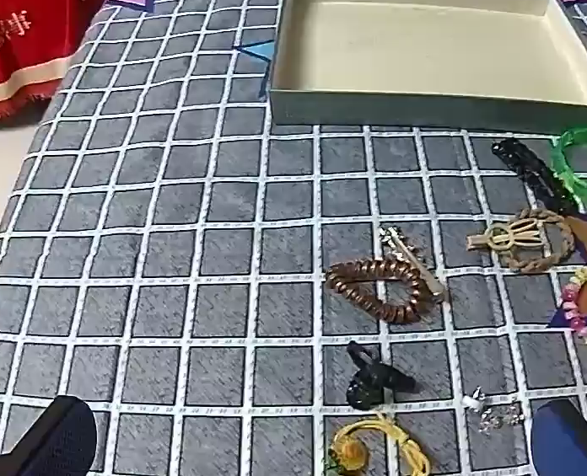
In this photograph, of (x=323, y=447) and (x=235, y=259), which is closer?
(x=323, y=447)

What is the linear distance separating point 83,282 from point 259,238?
14.5 cm

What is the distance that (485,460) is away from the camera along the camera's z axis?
293 mm

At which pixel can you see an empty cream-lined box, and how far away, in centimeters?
(436, 47), 53.6 centimeters

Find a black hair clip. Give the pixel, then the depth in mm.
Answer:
[535, 173], 422 mm

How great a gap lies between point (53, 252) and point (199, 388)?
17.8 centimetres

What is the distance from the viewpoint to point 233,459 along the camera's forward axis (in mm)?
305

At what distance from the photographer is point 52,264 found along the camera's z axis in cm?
39.8

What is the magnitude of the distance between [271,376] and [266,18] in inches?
17.27

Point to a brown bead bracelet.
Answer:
[383,289]

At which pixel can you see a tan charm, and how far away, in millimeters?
(526,241), 387 millimeters

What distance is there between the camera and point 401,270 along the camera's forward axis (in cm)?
38.0

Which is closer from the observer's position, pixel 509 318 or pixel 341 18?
pixel 509 318

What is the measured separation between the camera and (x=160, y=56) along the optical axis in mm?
558

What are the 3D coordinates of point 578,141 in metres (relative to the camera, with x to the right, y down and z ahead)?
(0.278, -0.097, 0.447)

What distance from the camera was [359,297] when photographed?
14.45 inches

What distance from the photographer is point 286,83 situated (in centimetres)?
50.8

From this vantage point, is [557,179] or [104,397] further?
[557,179]

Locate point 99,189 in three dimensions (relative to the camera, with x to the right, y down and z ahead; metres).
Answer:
(-0.174, -0.044, 0.443)

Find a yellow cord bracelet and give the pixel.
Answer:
(379,460)

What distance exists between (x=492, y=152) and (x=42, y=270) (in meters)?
0.405

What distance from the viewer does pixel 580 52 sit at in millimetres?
517
